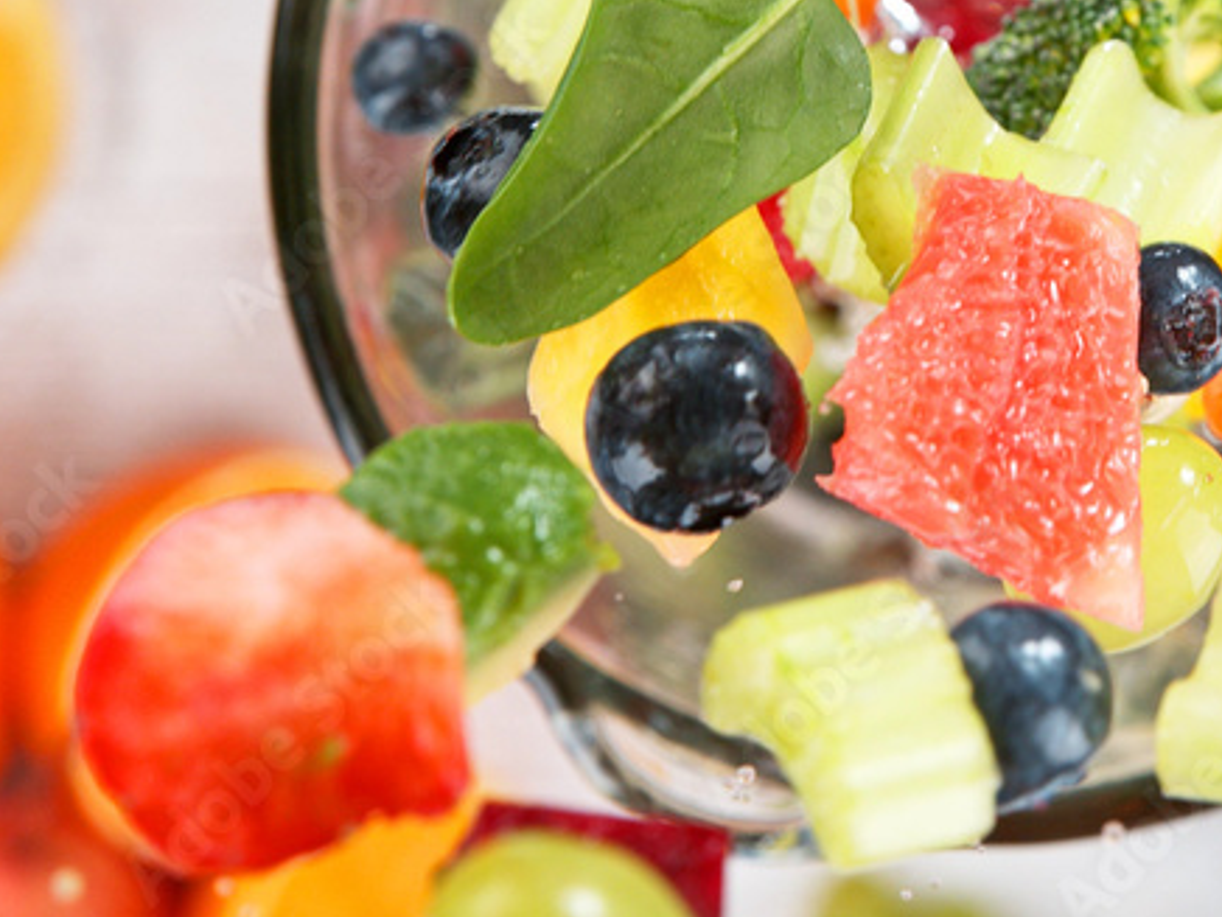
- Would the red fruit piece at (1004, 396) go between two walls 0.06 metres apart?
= yes
